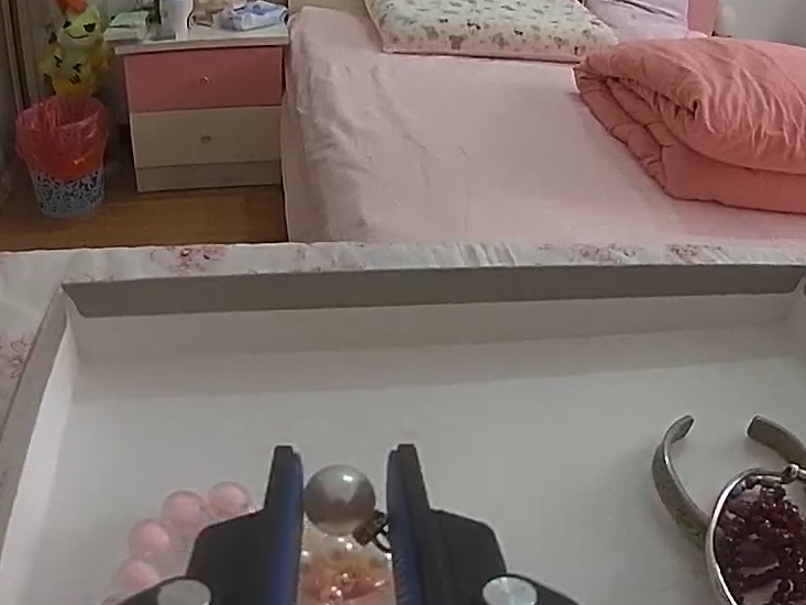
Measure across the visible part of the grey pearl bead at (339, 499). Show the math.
Real span ≈ 1.3 cm
Opposite edges: (335, 534), (345, 465)
Apparent span = √((345 − 335)² + (534 − 465)²) = 70 px
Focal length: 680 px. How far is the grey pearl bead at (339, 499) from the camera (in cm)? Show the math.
Distance from the camera = focal length × real span ÷ apparent span = 680 × 1.3 ÷ 70 = 12.6 cm
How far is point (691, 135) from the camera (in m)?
1.001
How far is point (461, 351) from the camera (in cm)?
25.1
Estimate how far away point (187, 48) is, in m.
1.663
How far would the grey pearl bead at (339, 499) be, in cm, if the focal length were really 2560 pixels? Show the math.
Distance from the camera = focal length × real span ÷ apparent span = 2560 × 1.3 ÷ 70 = 47.5 cm
